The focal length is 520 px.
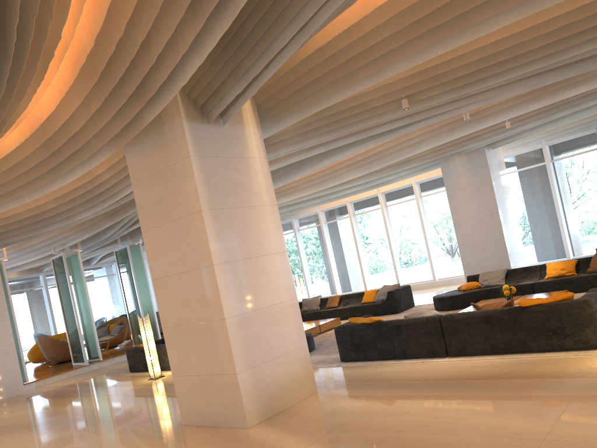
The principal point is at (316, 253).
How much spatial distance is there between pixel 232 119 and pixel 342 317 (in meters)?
7.95

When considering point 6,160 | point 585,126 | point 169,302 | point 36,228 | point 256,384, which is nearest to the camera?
point 256,384

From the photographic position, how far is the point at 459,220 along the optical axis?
13.6m

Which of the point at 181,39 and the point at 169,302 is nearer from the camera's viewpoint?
the point at 181,39

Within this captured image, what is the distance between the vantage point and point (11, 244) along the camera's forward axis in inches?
468

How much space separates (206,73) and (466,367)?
4.56 m

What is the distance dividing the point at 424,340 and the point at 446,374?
3.14ft

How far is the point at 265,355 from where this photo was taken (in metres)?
6.15

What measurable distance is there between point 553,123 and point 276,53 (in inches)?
348

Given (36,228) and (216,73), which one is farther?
(36,228)

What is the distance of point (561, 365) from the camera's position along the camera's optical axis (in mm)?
5621

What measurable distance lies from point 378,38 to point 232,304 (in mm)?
3269

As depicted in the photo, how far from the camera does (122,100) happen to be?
5.30 metres

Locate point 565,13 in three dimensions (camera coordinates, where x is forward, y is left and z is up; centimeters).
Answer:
(602, -290, 279)

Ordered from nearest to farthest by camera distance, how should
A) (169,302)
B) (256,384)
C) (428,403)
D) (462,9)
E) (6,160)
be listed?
(462,9) → (428,403) → (256,384) → (169,302) → (6,160)

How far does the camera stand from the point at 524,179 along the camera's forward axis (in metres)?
15.0

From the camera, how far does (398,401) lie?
5.61 metres

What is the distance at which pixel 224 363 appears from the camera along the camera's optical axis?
5884 millimetres

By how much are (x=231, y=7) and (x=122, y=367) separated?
11.9m

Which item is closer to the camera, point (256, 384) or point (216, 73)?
point (216, 73)

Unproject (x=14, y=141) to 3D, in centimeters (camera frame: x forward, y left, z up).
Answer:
(666, 389, 145)

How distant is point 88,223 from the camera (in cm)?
1244

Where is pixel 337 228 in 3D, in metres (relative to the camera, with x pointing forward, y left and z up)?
(19.40, -0.80, 0.96)
